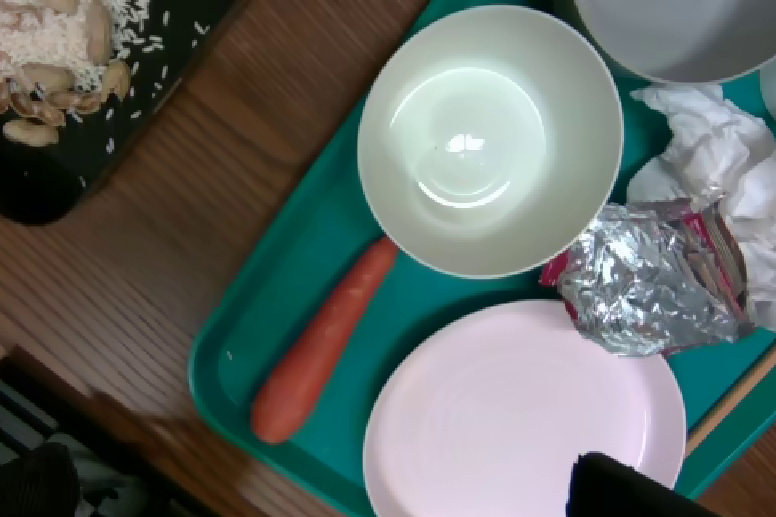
Which vertical direction in the frame moves the gripper away from the white bowl seen at x=492, y=125?
(A) up (B) down
=> (B) down
Looking at the picture, is the creased silver foil wrapper down or up from the white bowl seen at x=492, y=125? Just say which.
(A) down (B) up
=> (A) down
is the black tray seen at x=32, y=183 left or right of the white bowl seen at x=492, y=125 in this picture?
(A) right (B) left
=> (B) left
